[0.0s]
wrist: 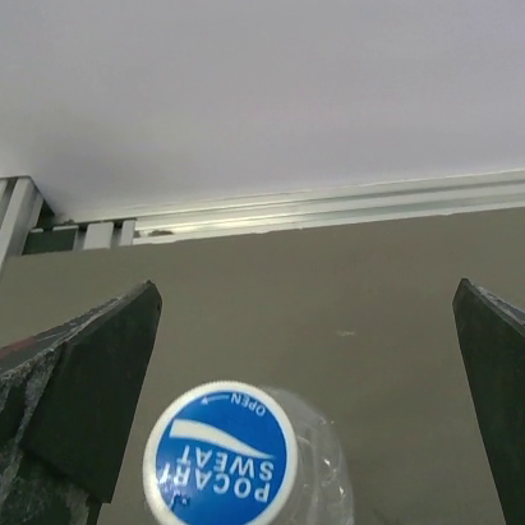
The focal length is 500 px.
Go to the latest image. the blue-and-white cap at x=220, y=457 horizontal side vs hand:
left
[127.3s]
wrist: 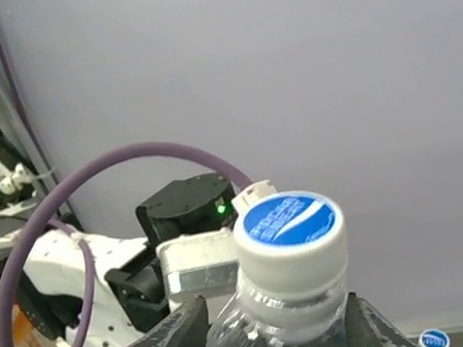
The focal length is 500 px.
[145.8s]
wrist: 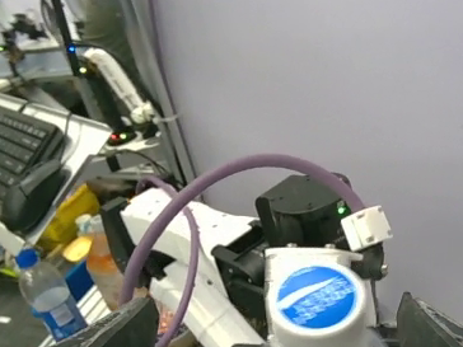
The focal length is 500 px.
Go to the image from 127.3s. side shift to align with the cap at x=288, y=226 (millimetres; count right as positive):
3
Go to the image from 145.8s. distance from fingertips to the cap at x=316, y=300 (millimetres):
12
